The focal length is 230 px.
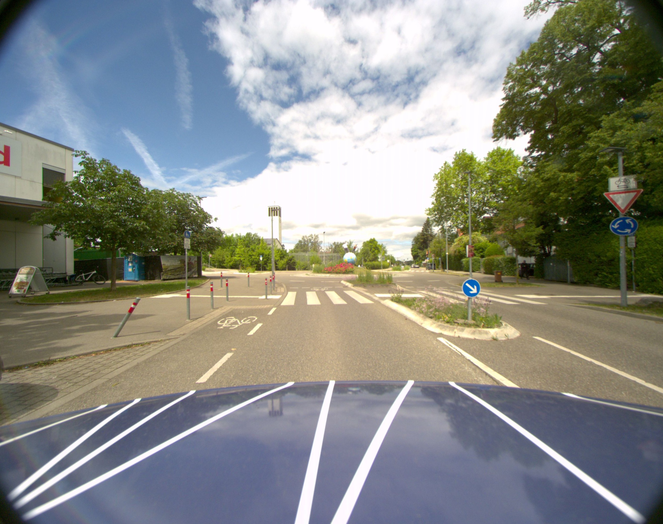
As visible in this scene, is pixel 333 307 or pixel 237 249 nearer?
pixel 333 307

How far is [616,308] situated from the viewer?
8.31 metres

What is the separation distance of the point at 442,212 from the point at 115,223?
50.6 meters

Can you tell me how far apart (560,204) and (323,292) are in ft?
50.9

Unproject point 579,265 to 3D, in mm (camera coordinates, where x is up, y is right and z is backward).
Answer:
(-79, 15975, -15084)

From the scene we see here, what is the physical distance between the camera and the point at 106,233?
10.6m

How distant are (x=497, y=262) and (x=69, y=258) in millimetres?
40372

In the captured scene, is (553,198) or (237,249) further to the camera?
(237,249)

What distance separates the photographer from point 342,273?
28.4m

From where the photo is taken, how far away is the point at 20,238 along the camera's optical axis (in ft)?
50.2

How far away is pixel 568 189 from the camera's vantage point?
45.3ft

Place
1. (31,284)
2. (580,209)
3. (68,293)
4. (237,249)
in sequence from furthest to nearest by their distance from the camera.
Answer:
1. (237,249)
2. (580,209)
3. (68,293)
4. (31,284)

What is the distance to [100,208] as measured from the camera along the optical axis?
984 centimetres

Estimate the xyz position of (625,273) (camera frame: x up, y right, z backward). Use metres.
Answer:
(-0.49, 15.27, -12.13)

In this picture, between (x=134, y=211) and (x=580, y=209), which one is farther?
(x=580, y=209)

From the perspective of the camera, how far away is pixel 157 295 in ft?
38.2

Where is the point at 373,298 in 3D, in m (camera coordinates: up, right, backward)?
(-1.52, 1.82, -10.40)

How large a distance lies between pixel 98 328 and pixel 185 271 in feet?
50.4

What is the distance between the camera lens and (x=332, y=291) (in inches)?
524

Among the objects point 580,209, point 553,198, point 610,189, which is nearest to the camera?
point 610,189

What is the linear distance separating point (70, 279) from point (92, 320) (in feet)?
44.6

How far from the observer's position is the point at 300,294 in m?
12.5

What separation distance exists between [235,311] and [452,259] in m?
48.2
